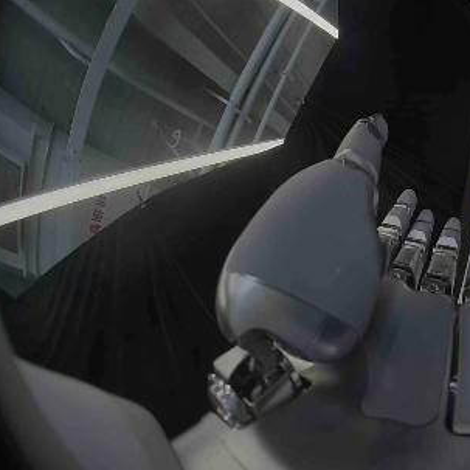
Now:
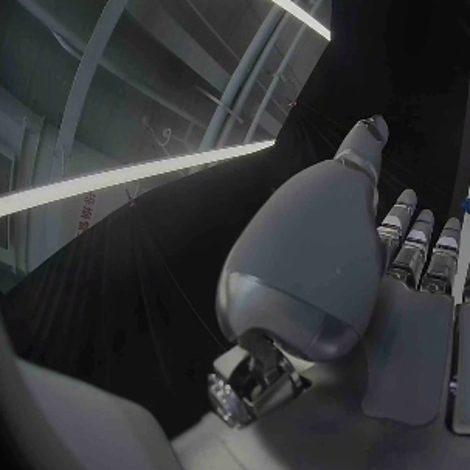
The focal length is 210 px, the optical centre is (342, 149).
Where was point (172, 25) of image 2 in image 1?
[179, 28]
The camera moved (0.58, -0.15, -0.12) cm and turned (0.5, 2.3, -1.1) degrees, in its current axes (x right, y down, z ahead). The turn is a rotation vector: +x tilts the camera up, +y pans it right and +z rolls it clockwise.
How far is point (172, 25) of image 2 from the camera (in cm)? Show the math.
Same point in image 1: (179, 28)
Lens distortion: too large to triangulate
Estimated depth ~ 160.2 cm
